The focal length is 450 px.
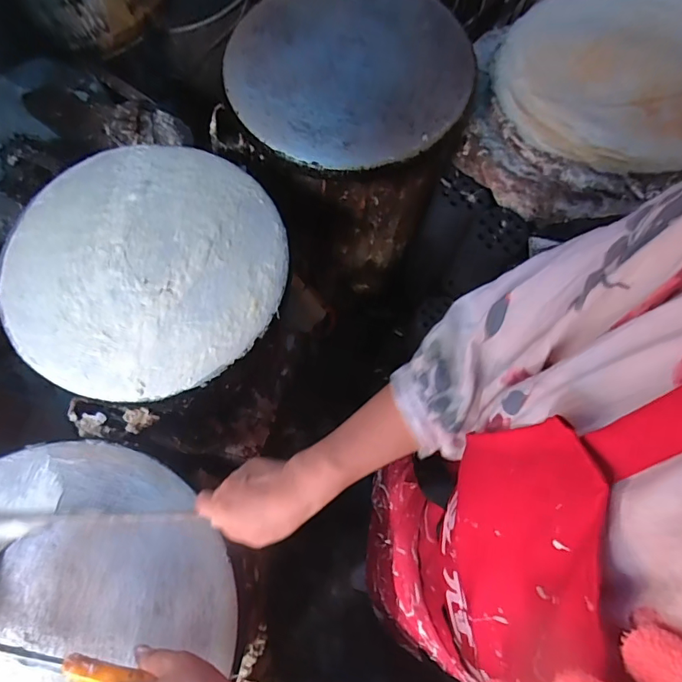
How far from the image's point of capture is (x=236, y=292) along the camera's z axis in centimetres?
58.0

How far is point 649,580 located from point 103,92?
111.7 centimetres

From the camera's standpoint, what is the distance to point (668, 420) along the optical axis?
19.9cm

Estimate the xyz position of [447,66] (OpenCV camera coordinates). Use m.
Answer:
(0.151, -0.400, 0.734)

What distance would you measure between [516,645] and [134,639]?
36.4cm

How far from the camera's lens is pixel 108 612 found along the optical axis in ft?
1.379

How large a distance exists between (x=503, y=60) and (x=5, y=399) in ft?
3.680

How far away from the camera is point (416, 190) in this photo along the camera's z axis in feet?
2.688

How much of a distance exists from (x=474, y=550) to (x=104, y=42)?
1045 millimetres

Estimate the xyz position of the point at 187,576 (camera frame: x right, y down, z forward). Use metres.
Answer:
(-0.166, 0.253, 0.448)

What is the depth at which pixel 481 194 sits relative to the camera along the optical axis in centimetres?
88.7

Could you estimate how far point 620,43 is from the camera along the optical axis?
0.807 m

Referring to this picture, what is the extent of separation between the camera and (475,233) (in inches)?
33.50

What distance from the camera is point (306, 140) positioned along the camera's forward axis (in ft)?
2.236

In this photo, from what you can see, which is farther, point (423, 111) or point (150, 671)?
point (423, 111)

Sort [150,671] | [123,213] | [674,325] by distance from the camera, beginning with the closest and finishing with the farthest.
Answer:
[674,325] → [150,671] → [123,213]

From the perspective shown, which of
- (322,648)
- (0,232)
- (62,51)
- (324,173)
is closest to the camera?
(324,173)

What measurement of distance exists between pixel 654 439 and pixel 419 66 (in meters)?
0.684

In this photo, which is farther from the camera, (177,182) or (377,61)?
(377,61)

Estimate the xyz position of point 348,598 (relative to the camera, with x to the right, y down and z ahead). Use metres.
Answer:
(0.015, 0.748, 1.236)

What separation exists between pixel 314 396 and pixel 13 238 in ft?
2.674

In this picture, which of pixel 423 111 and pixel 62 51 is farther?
pixel 62 51

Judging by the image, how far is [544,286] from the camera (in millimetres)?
321
